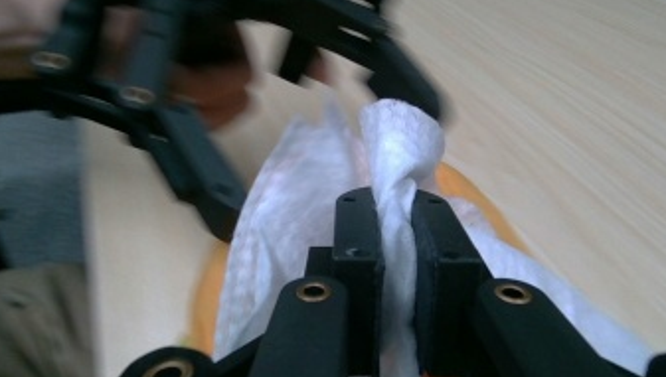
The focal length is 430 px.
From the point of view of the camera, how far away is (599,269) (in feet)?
0.735

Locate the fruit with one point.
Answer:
[455,186]

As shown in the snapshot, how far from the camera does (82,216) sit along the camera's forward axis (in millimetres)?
1139

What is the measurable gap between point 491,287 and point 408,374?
28 millimetres

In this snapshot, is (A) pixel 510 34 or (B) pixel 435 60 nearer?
(B) pixel 435 60

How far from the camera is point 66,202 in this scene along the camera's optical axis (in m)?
1.177

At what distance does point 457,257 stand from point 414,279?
0.014 metres

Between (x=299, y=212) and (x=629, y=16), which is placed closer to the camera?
(x=299, y=212)

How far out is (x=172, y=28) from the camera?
0.459 ft

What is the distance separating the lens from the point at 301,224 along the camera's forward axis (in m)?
0.117

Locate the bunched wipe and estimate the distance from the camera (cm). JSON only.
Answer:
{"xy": [402, 152], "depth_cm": 12.1}

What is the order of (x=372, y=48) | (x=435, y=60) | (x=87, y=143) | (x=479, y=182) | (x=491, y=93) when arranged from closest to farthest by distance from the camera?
1. (x=372, y=48)
2. (x=479, y=182)
3. (x=87, y=143)
4. (x=491, y=93)
5. (x=435, y=60)

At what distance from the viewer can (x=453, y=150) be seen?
0.966ft

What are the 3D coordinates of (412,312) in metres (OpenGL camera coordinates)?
(0.016, -0.025, -0.086)

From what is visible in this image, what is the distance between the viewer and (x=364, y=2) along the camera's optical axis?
18.1cm

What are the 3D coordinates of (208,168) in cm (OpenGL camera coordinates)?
(-3.4, 0.5, -11.9)

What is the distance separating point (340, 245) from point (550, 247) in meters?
0.199

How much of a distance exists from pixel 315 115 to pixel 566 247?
194 millimetres

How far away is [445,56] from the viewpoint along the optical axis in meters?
0.384
